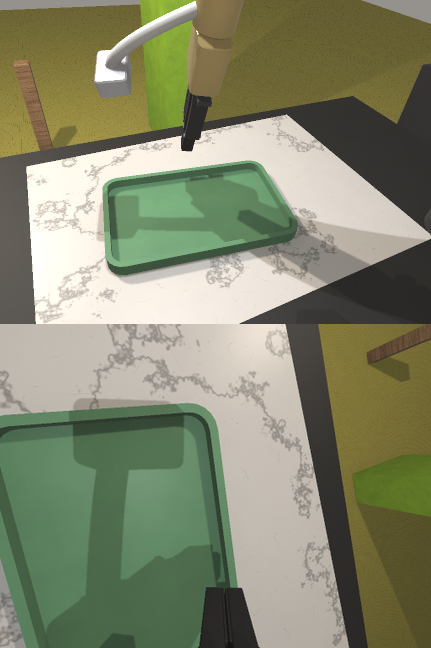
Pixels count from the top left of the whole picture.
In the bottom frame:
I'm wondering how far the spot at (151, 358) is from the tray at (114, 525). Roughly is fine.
14 cm
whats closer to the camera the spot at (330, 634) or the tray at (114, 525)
the tray at (114, 525)
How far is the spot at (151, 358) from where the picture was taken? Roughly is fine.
19 cm
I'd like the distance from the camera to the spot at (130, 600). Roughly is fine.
20 cm
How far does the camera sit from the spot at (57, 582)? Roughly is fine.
18 cm
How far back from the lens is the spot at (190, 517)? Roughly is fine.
21 cm
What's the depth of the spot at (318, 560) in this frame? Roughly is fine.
27 cm
